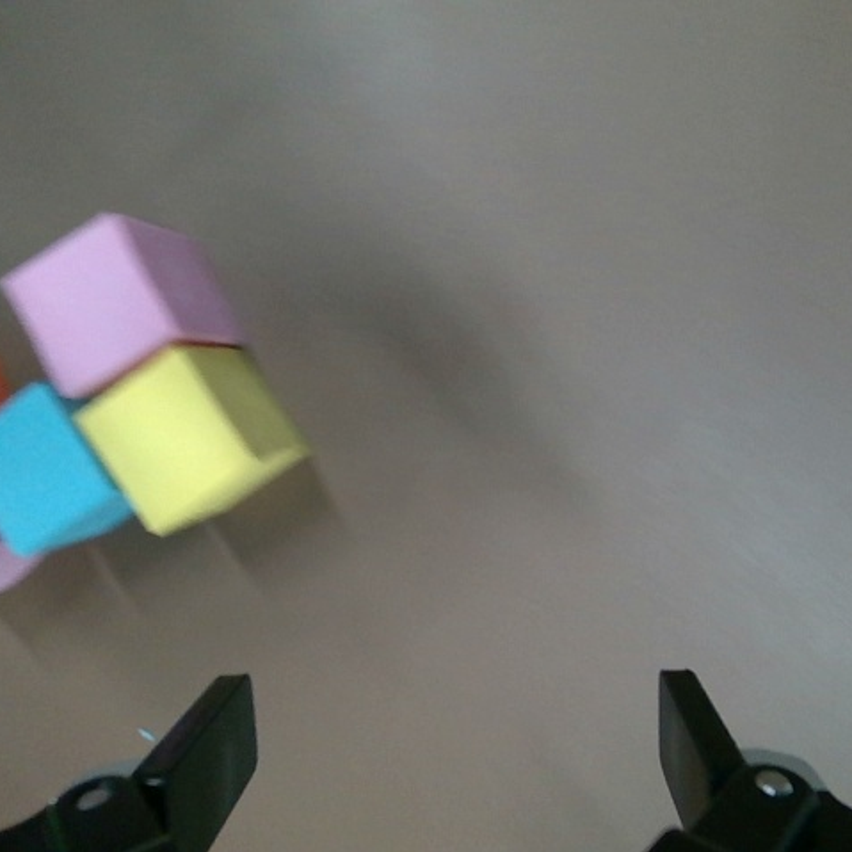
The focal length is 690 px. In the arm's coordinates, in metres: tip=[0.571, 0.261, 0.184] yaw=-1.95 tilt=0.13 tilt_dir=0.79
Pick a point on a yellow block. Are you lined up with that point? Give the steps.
Yellow block: pixel (189, 438)
Spot straight below the gripper: (524, 523)
Offset right in the picture ≈ -0.143 m
Offset up in the picture ≈ 0.048 m
Picture right, in the arm's axes = (cos(yaw), sin(yaw)) = (cos(-1.95), sin(-1.95)) = (-0.370, -0.929)
Picture up, in the arm's axes = (-sin(yaw), cos(yaw)) = (0.929, -0.370)
Move = offset right × picture right + offset up × picture up = -0.143 × (-0.370, -0.929) + 0.048 × (0.929, -0.370) = (0.098, 0.115) m
Goal = tip + move = (0.571, 0.261) + (0.098, 0.115) = (0.669, 0.376) m
Distance to move = √(0.098² + 0.115²) = 0.151 m
Lined up (within 0.02 m)? 0.151 ≥ 0.02, so no
